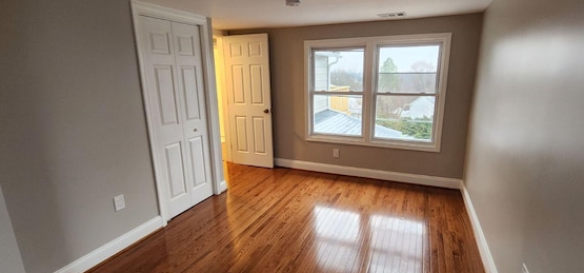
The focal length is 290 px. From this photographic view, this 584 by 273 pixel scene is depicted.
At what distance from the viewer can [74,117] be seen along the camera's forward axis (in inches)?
83.3

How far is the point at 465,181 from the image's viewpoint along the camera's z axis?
322cm

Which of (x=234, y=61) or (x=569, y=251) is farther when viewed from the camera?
(x=234, y=61)

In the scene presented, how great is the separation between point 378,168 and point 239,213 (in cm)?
196

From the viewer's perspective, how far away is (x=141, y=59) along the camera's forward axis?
8.35ft

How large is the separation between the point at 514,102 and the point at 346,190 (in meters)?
2.14

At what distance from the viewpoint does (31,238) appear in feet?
6.37

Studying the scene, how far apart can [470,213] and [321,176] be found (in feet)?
6.30

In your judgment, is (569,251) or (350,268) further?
(350,268)

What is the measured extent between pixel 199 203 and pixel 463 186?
3.09 m

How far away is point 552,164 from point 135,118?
283cm

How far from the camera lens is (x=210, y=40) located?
326 cm

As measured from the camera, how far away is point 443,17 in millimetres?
3150

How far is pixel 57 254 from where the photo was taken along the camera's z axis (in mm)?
2084

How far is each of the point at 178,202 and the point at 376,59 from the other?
9.37 ft

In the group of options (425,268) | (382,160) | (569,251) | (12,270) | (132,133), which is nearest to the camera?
(569,251)

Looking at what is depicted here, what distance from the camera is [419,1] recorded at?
8.21 feet

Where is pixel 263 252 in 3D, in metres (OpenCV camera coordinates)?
(-0.23, 0.95, 2.39)

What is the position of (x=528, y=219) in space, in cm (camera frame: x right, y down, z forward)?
(123, 43, 142)

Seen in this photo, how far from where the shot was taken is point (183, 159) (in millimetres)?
3108

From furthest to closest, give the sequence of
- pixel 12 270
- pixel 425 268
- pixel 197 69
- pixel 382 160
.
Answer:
pixel 382 160 > pixel 197 69 > pixel 425 268 > pixel 12 270

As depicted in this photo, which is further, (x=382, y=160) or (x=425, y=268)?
(x=382, y=160)

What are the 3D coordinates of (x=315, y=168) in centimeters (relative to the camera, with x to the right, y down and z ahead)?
(36, 48, 432)
